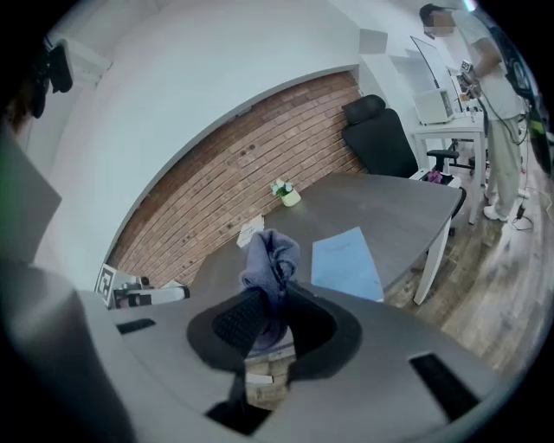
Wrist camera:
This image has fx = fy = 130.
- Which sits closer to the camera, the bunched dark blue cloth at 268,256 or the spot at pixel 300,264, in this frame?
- That's the bunched dark blue cloth at 268,256.
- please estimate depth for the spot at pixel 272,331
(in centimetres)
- That's 10.1 cm.
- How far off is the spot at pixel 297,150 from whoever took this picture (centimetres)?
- I'd say 82.9 cm.
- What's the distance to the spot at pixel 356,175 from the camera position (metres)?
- Close to 0.632 m.
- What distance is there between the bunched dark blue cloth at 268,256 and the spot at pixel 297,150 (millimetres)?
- Around 893 mm, point to point.
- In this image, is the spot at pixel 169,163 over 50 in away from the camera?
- No
